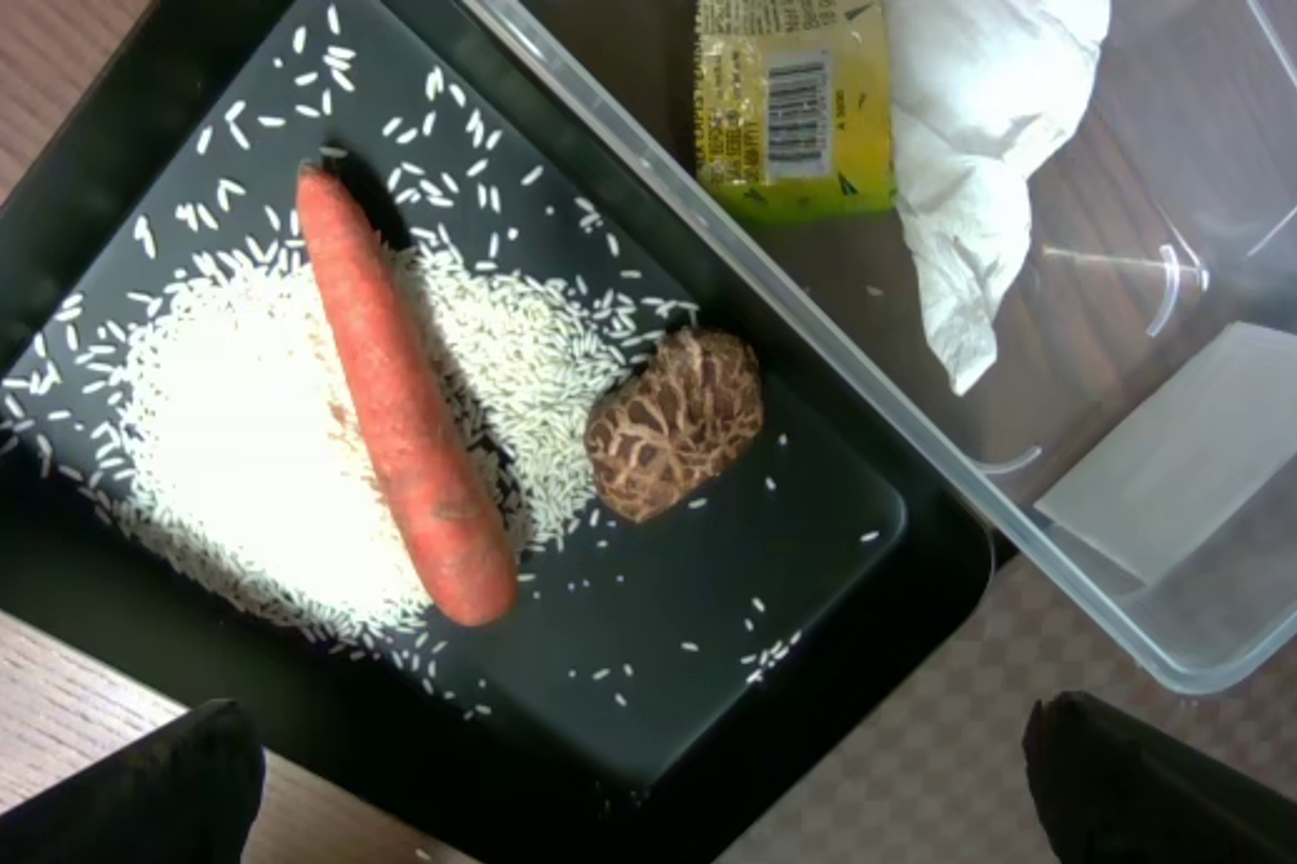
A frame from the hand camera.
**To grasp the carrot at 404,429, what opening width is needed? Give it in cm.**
Approx. 2.3 cm.

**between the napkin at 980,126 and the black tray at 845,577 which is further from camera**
The black tray.

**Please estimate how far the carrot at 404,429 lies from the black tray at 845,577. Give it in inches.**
Approx. 6.5 in.

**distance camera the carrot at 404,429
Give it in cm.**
Approx. 22.2 cm.

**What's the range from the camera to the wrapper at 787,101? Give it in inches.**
Approx. 8.2 in.

